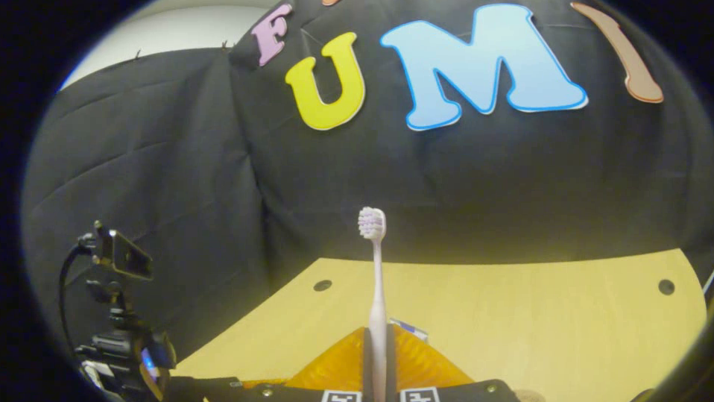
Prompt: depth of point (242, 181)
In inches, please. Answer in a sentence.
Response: The range from the camera to point (242, 181) is 38.4in.

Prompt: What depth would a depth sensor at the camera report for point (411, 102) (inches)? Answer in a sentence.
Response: From the lens, point (411, 102) is about 18.6in away.

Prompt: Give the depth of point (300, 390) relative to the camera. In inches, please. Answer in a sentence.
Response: The estimated depth of point (300, 390) from the camera is 2.3in.

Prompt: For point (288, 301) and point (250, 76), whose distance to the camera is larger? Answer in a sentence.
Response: In this photo, of point (288, 301) and point (250, 76), the more distant one is point (250, 76).

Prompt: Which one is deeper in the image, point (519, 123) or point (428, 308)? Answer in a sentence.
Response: Measured from the camera, the farther of point (428, 308) and point (519, 123) is point (428, 308).

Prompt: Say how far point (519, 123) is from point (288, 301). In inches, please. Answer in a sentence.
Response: Point (288, 301) lies at a distance from point (519, 123) of about 27.7in.

